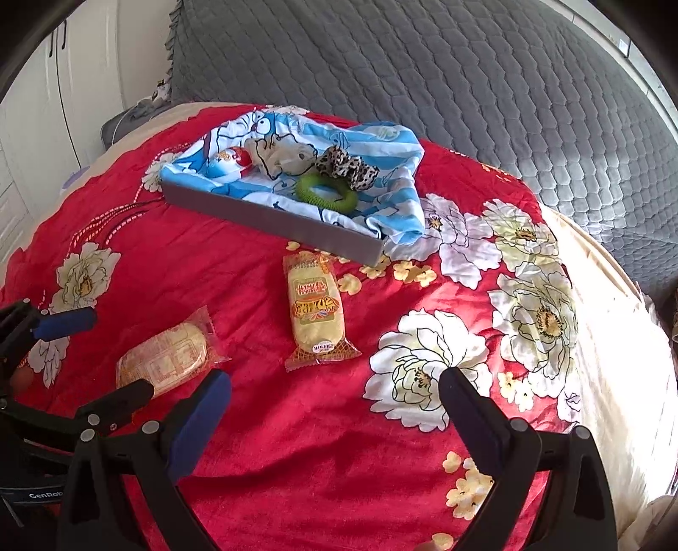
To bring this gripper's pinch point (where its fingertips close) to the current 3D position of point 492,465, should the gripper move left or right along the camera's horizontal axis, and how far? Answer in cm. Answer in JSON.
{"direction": "right", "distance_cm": 4.7}

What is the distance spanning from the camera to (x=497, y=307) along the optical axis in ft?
0.757

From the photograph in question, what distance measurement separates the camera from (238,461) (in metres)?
0.139

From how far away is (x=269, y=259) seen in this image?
24.1 centimetres

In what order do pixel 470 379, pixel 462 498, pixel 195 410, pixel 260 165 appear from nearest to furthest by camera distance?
1. pixel 195 410
2. pixel 462 498
3. pixel 470 379
4. pixel 260 165

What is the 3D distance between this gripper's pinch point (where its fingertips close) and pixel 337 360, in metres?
0.061

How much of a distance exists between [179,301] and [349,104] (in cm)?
57.5

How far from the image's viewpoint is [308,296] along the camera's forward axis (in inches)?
7.91

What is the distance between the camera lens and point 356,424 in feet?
0.549

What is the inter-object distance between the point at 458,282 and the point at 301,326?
0.156 m

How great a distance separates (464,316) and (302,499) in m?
0.195

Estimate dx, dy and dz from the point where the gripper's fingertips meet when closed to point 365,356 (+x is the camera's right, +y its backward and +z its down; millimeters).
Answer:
(20, -62, 9)

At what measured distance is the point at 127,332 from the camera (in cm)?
18.2

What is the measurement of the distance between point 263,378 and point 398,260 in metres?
0.168

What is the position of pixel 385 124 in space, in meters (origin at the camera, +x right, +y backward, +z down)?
(0.074, -0.329, -0.261)

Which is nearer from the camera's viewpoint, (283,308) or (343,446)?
(343,446)

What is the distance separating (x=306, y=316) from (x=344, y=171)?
162 mm

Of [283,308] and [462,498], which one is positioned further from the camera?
[283,308]

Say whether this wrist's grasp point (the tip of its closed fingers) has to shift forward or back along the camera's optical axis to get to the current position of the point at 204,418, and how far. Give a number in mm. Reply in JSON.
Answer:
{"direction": "back", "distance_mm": 50}

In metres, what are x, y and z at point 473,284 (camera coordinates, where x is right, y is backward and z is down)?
(0.139, -0.239, -0.012)

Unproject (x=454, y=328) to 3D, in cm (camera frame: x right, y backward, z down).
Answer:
(10.1, -20.7, 2.8)

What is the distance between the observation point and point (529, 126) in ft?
1.243

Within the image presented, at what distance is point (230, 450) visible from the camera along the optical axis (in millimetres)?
142

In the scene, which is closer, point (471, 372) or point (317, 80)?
point (471, 372)

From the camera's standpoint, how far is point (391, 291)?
0.753ft

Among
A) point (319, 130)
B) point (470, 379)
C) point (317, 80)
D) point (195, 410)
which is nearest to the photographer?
point (195, 410)

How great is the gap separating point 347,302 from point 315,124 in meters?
0.314
